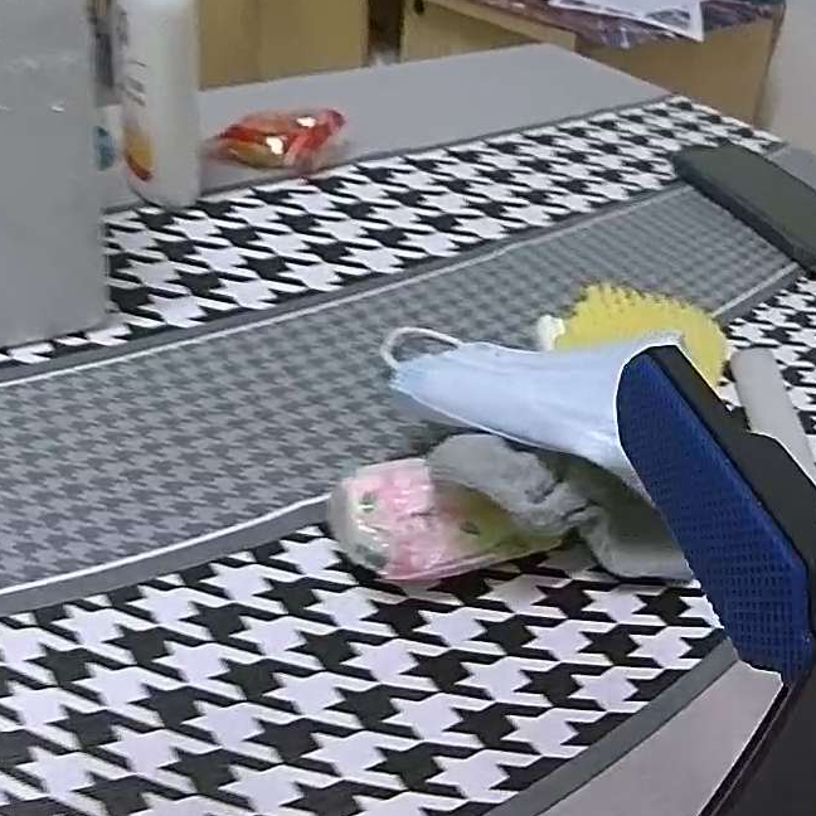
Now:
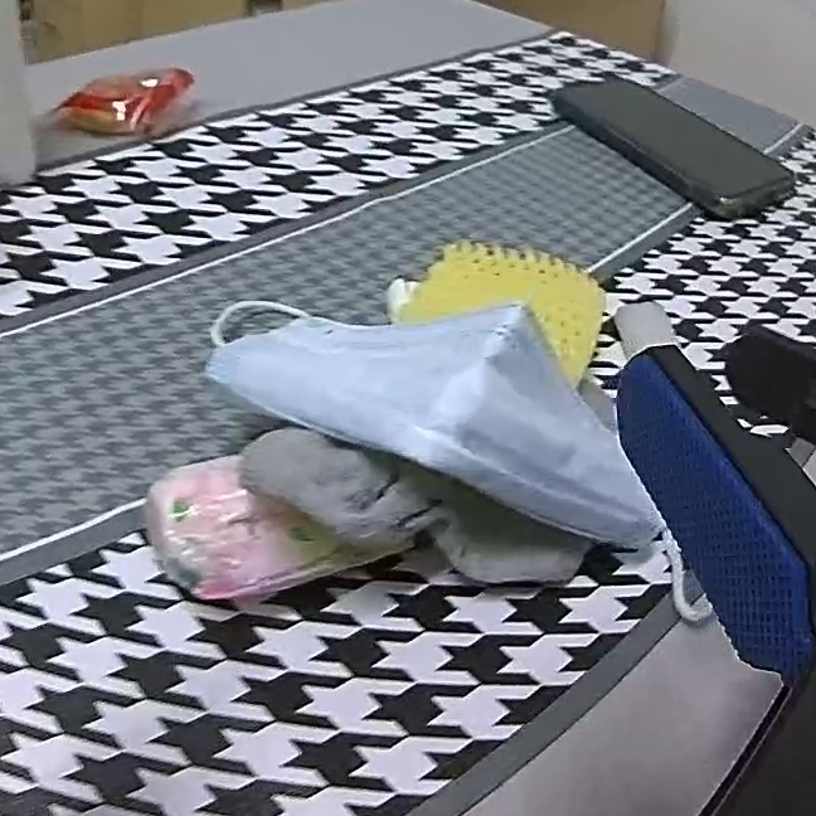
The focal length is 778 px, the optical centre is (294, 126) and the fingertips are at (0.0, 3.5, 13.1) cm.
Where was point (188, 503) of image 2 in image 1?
[375, 496]
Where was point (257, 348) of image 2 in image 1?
[436, 365]
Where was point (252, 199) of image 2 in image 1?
[404, 236]
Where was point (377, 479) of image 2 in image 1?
[547, 478]
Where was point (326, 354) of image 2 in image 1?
[500, 372]
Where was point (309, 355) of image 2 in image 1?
[484, 372]
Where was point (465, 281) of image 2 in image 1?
[608, 319]
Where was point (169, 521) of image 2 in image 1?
[358, 512]
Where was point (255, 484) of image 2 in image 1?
[445, 478]
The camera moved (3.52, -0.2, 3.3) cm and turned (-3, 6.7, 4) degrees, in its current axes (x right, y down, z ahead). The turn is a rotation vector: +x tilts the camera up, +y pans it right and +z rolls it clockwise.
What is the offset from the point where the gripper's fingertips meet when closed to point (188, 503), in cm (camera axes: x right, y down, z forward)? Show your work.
In image 1: (375, 496)
Lens distortion: too large to triangulate
Depth by eye ≈ 19.3 cm
Right of the camera ≈ -2.9 cm
Down from the camera ≈ 10.3 cm
Offset = (right, down, depth) - fingertips = (-2.9, 10.3, 19.3) - (0.0, 3.5, 13.1) = (-2.9, 6.8, 6.2) cm
Is that point where the fingertips would close? no
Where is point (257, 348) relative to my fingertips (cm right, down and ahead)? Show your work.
In image 1: (436, 365)
Lens distortion: too large to triangulate
Depth by eye ≈ 22.5 cm
Right of the camera ≈ -1.1 cm
Down from the camera ≈ 6.6 cm
Offset = (right, down, depth) - fingertips = (-1.1, 6.6, 22.5) - (0.0, 3.5, 13.1) = (-1.1, 3.1, 9.4) cm
Is that point where the fingertips would close? no
